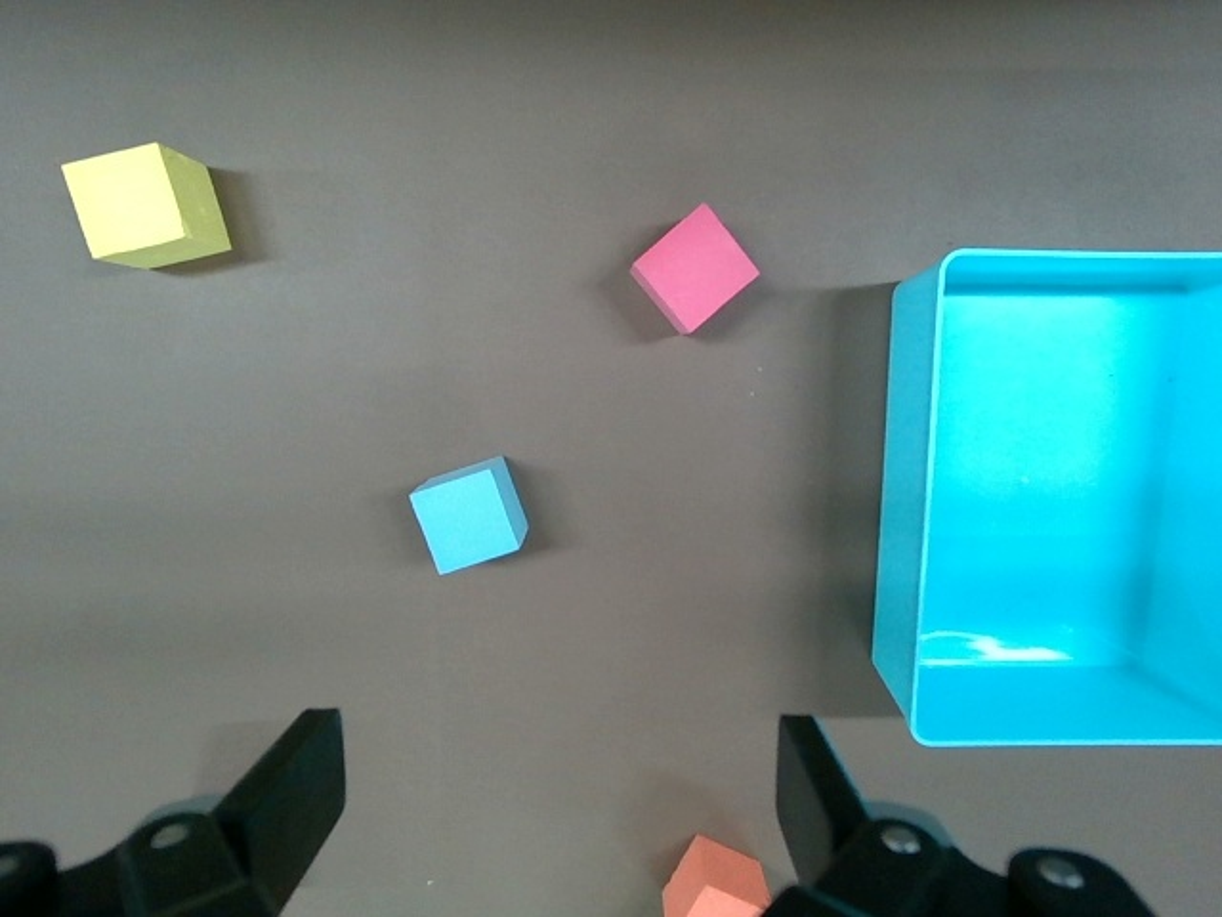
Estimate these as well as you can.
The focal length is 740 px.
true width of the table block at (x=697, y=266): 2.6 inches
